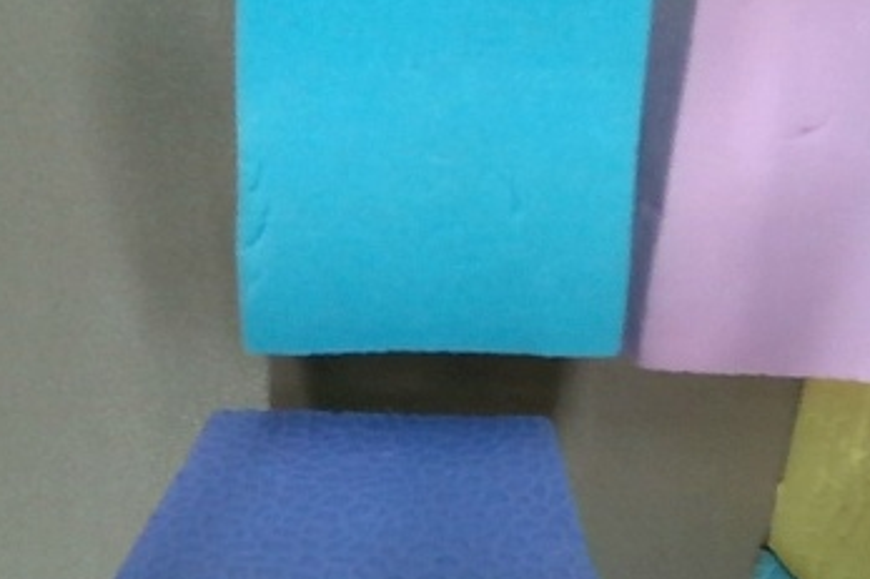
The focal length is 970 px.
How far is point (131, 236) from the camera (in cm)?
19.7
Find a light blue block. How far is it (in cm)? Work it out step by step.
Position in the image: (442, 91)
Endpoints: (238, 139), (634, 147)
Apparent size = √((634 − 238)² + (147 − 139)²) = 396 px
Real size ≈ 5.6 cm
Depth = focal length × real size ÷ apparent size = 970 × 5.6 ÷ 396 = 13.7 cm
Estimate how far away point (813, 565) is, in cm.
20.5
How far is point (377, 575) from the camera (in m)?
0.112
